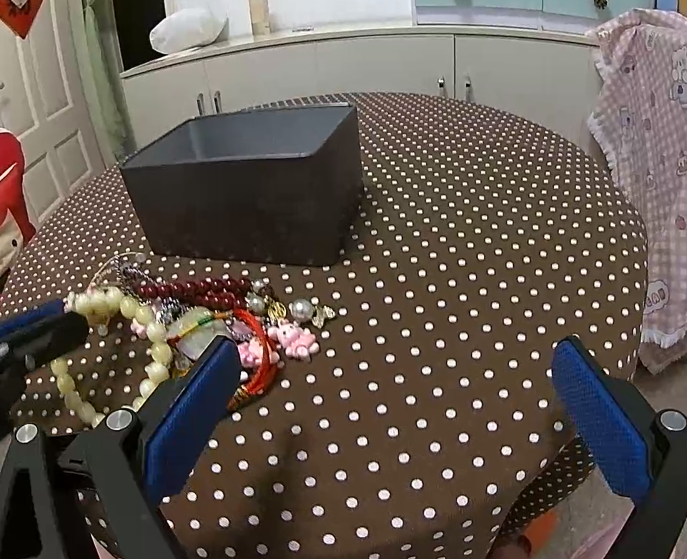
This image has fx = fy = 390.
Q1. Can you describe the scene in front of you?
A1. A round table covered with a brown cloth with white dots has a dark rectangular container on it, next to a pile of beaded bracelets and small pink charms. Behind the table are white cabinets and a white door, and a pink checked cloth hangs on the right. Parts of a gripper with blue pads are visible in the foreground.

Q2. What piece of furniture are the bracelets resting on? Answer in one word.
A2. Table

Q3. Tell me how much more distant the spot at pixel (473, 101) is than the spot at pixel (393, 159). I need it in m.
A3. About 0.584 m.

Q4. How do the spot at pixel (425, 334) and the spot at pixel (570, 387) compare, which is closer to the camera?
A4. The spot at pixel (570, 387).

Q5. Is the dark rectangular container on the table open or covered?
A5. It is open at the top.

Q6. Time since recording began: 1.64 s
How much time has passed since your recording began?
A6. 1.64 seconds have passed since the recording began.

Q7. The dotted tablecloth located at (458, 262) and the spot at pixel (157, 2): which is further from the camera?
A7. The spot at pixel (157, 2).

